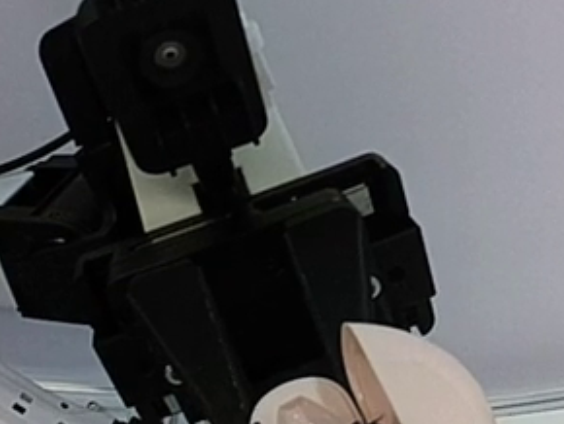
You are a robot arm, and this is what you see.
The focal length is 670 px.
- What's the depth of the spot at pixel (148, 107) in this frame?
- 0.148m.
- depth from camera for the spot at pixel (207, 12)
- 0.136m.
- I'd like to know which is nearer the camera: the spot at pixel (360, 137) or the spot at pixel (78, 92).
- The spot at pixel (78, 92).
- How much is the distance from the spot at pixel (39, 376) to the spot at pixel (335, 119)?
- 0.424m.
- Which is closer to where the photo was taken from, the spot at pixel (39, 263) or the spot at pixel (39, 376)?
- The spot at pixel (39, 263).
- Compute the depth of the spot at pixel (335, 119) in camera coordinates.
- 0.522m.
- How distant is the spot at pixel (78, 92) from the spot at pixel (148, 107)?
- 0.116m.
- Q: distance between the spot at pixel (39, 263) and the spot at pixel (360, 137)?
- 0.312m.
